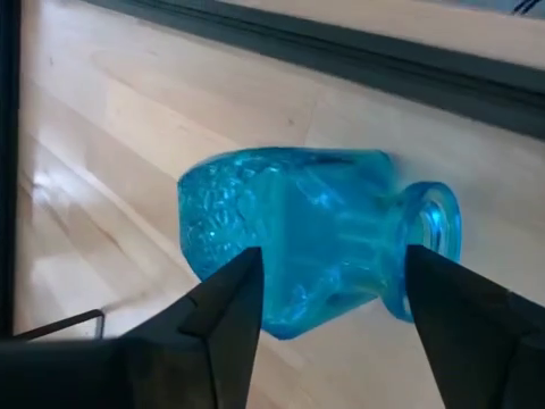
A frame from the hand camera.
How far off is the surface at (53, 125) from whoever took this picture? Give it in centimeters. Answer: 42.2 cm
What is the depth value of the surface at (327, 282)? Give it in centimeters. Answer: 13.5 cm
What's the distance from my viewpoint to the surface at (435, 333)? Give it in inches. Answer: 3.3 in
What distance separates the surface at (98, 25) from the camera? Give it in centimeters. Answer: 32.9 cm
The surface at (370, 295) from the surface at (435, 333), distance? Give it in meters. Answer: 0.061 m
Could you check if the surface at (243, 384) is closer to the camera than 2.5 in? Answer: No
